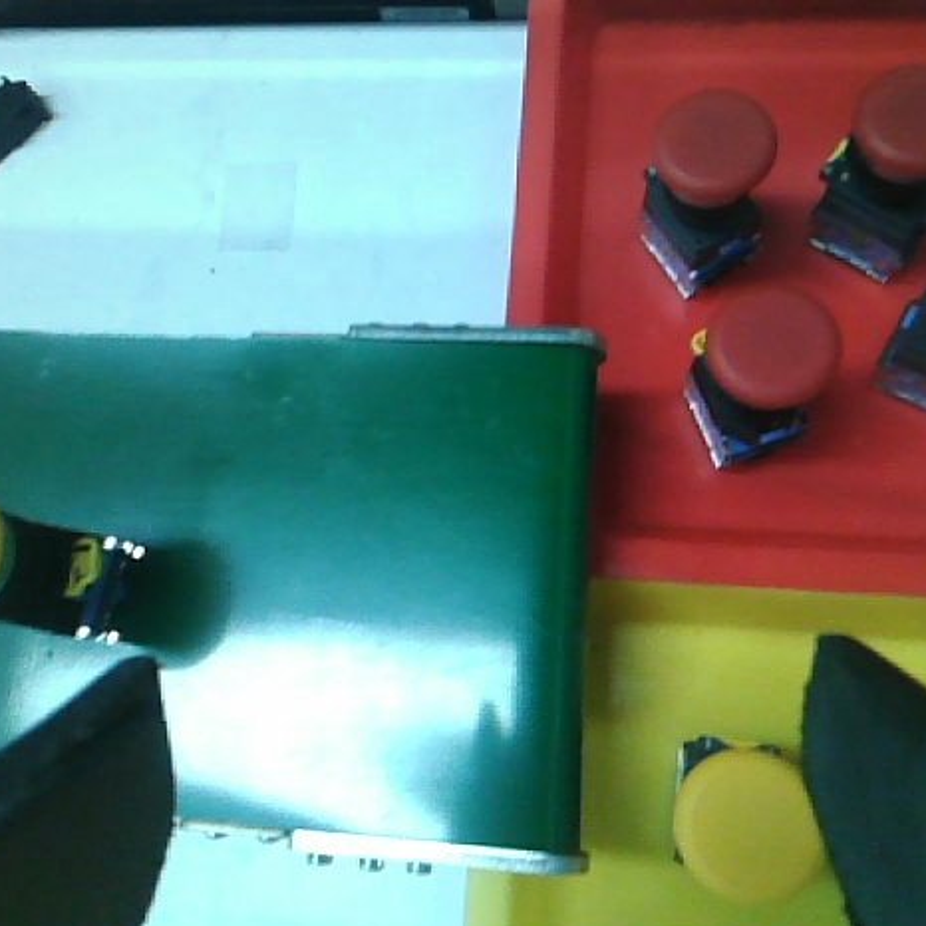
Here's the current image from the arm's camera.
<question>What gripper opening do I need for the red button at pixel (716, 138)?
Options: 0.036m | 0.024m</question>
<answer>0.036m</answer>
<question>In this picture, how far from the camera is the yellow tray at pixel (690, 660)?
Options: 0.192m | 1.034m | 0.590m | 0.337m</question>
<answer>0.337m</answer>
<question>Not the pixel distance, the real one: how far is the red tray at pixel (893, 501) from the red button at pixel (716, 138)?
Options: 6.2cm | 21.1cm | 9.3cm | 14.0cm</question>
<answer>14.0cm</answer>
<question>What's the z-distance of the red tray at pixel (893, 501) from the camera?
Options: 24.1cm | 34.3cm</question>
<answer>34.3cm</answer>
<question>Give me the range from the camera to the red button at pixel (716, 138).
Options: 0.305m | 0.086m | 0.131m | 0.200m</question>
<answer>0.305m</answer>
